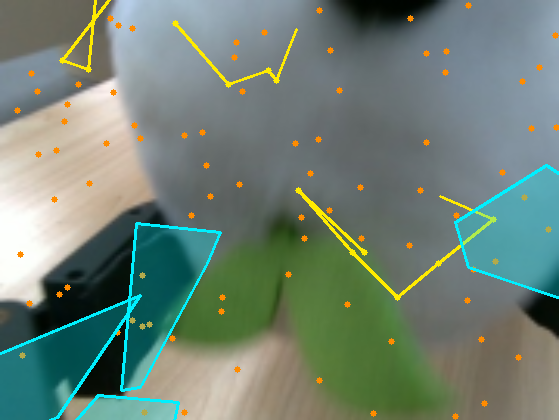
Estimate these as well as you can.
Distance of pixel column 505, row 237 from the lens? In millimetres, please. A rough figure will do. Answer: about 64mm
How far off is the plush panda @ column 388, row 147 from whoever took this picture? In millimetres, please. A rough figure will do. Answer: about 61mm
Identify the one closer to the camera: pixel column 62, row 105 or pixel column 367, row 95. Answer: pixel column 367, row 95
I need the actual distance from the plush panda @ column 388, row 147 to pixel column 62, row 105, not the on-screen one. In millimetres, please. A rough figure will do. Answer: about 459mm
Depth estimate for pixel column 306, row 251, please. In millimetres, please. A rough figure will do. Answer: about 69mm
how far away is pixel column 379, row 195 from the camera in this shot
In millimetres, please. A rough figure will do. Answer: about 65mm
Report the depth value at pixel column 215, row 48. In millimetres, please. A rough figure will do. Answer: about 62mm
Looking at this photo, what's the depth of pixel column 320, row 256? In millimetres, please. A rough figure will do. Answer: about 68mm
